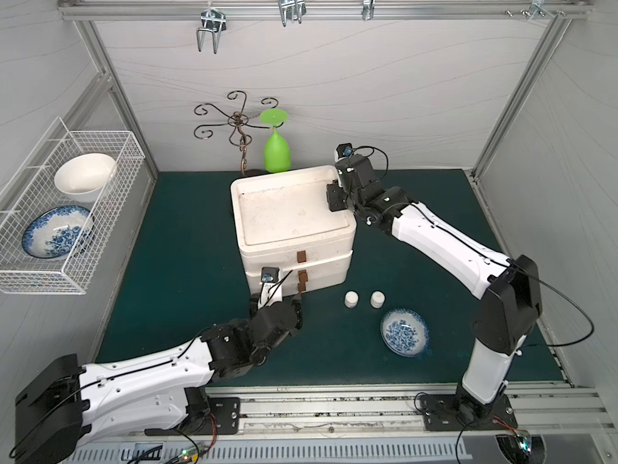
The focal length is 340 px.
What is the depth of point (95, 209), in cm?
62.6
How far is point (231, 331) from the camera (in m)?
0.611
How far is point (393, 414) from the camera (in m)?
0.764
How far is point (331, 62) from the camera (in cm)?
94.4
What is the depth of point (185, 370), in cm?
51.4
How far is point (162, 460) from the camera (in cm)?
69.6
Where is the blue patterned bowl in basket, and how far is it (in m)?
(51, 234), 0.655 m
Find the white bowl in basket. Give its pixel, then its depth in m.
(81, 179), 0.742 m
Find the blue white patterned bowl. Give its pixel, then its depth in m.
(405, 334), 0.861 m
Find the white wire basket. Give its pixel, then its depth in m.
(50, 229), 0.654 m
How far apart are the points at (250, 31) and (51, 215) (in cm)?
62.3
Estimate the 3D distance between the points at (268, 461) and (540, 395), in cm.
63.5
